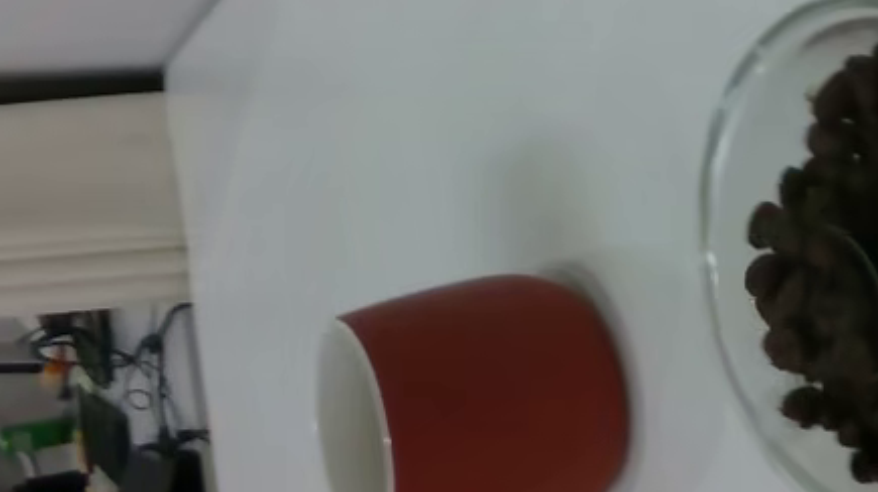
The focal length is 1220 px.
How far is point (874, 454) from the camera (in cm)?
21.5
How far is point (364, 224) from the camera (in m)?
0.633
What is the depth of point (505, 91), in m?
0.477
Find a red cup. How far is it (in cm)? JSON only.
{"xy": [475, 414], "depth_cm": 38.7}
